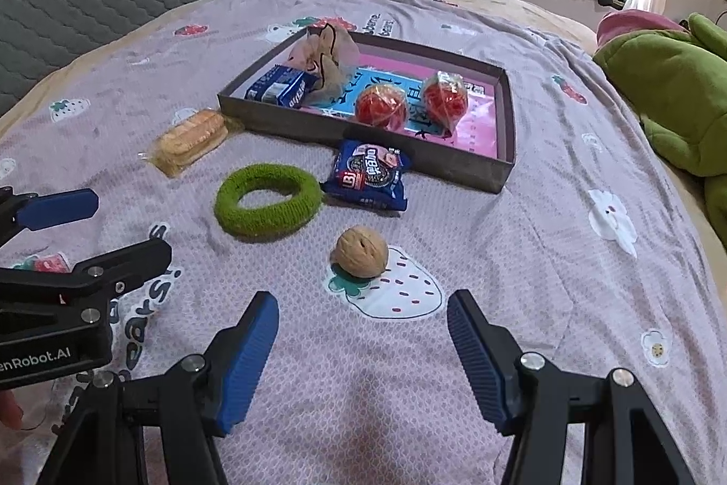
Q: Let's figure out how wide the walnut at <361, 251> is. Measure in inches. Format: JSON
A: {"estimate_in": 1.4}
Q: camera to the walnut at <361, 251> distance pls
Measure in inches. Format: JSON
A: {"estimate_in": 7.9}
